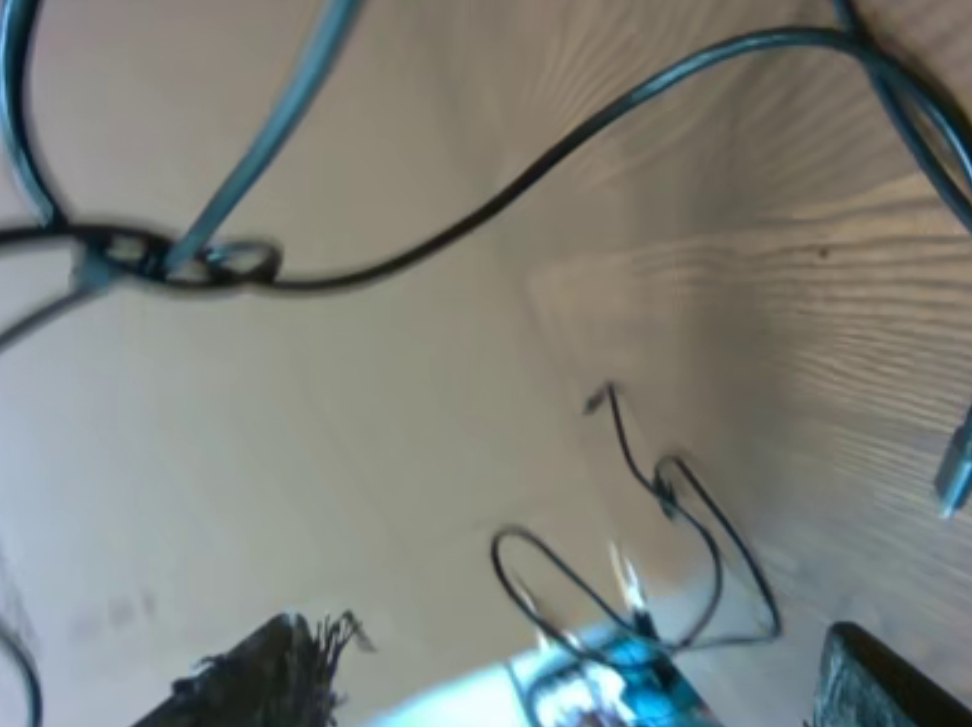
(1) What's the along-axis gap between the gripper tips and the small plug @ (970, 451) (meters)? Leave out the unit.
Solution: 0.121
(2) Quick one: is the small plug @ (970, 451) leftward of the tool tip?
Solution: No.
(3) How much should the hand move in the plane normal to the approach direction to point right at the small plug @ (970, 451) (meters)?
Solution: 0.105 right, 0.044 down
